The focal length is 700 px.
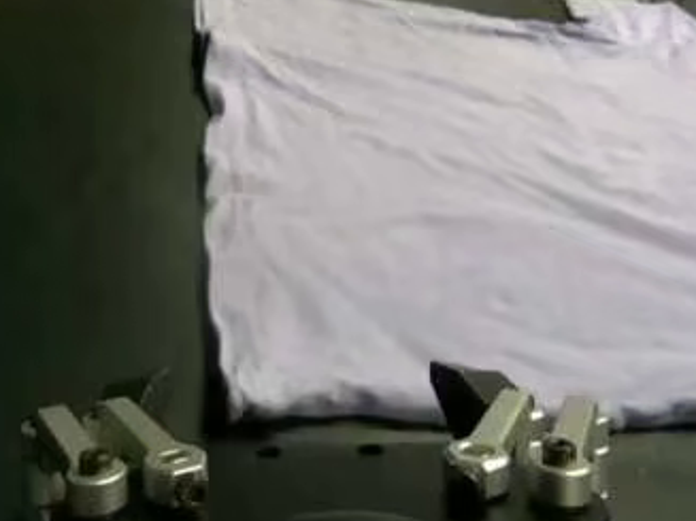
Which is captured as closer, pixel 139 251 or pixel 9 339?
pixel 9 339

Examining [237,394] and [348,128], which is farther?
[348,128]

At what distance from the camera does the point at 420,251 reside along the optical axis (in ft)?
1.076

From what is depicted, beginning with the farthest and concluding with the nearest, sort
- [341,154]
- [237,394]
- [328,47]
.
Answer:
[328,47], [341,154], [237,394]

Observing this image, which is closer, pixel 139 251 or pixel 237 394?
pixel 237 394

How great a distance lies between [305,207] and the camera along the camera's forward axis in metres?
0.335

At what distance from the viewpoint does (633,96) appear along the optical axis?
19.95 inches

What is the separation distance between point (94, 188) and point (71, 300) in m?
0.074

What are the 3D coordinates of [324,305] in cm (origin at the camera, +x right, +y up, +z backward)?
(-1.0, -1.8, -28.8)

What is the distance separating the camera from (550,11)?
2.027 feet

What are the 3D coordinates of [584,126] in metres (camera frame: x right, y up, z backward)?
(0.149, 0.086, -0.457)

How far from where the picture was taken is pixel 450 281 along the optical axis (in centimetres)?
31.7

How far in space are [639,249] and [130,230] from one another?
0.249 meters

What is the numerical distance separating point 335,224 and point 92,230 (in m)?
0.110

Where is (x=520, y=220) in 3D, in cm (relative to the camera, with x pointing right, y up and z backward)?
(8.6, 2.1, -36.4)

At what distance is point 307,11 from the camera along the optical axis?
505 mm

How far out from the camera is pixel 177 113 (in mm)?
382

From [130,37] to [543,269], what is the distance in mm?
295

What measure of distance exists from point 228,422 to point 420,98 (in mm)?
267

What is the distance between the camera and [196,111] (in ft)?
1.266

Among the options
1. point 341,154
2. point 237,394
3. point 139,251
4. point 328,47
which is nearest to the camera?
point 237,394

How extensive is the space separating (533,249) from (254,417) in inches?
6.68

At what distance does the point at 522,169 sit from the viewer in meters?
0.400
